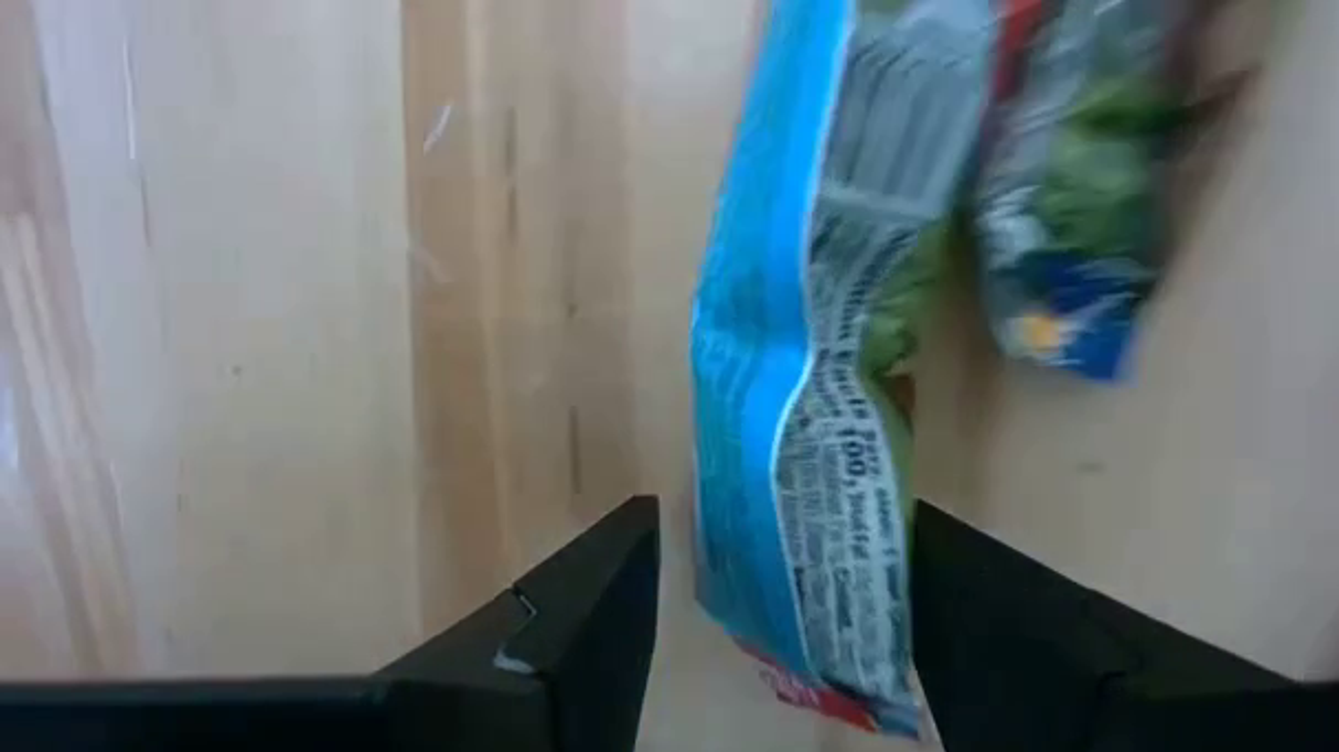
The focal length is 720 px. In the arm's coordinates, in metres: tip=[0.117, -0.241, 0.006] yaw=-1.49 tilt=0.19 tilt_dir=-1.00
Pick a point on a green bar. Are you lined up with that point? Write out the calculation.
Green bar: at (1084, 179)
Where the gripper would land: (778, 530)
Offset right in the picture ≈ 0.043 m
Offset up in the picture ≈ 0.052 m
Picture right, in the arm's axes = (cos(yaw), sin(yaw)) = (cos(-1.49), sin(-1.49)) = (0.081, -0.997)
Picture up, in the arm's axes = (-sin(yaw), cos(yaw)) = (0.997, 0.081)
Move = offset right · picture right + offset up · picture up = 0.043 · (0.081, -0.997) + 0.052 · (0.997, 0.081) = (0.055, -0.039) m
New position = tip + move = (0.117, -0.241) + (0.055, -0.039) = (0.172, -0.280) m
Distance to move = √(0.055² + (-0.039)²) = 0.067 m
Lined up (within 0.02 m)? 0.067 ≥ 0.02, so no
